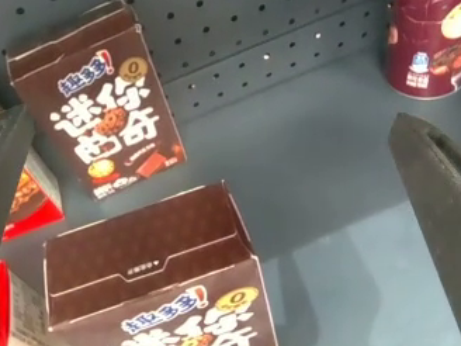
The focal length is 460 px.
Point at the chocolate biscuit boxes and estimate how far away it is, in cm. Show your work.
Location: (148, 294)
Endpoints: (57, 335), (259, 266)
Size in pixels = √((259 - 57)² + (335 - 266)²) = 213 px
True size ≈ 8.8 cm
Distance from the camera = focal length · true size / size in pixels = 460 · 8.8 / 213 = 19.0 cm
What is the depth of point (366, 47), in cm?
44.4
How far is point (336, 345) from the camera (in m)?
0.299
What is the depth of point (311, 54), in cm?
42.9
